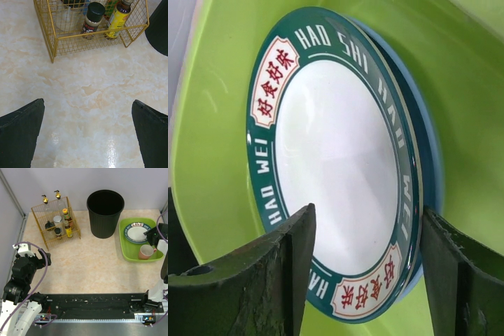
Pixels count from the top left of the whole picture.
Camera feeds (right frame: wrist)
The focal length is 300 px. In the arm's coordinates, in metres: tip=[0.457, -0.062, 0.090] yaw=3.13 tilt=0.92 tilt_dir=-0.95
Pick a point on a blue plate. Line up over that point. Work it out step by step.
Blue plate: pixel (431, 160)
Going straight down, the gripper lands at: (401, 198)
Offset right in the image ≈ 0.023 m
Offset up in the image ≈ 0.025 m
Image right, in the arm's axes = (cos(yaw), sin(yaw)) = (cos(3.13), sin(3.13)) = (-1.000, 0.012)
Image up, in the arm's axes = (-sin(yaw), cos(yaw)) = (-0.012, -1.000)
Move = offset right * image right + offset up * image up = 0.023 * (-1.000, 0.012) + 0.025 * (-0.012, -1.000) = (-0.023, -0.025) m
Goal = tip + move = (0.457, -0.062) + (-0.023, -0.025) = (0.434, -0.087) m
Length of the move = sqrt((-0.023)^2 + (-0.025)^2) = 0.034 m
Lined up already (within 0.02 m)? 0.034 >= 0.02, so no
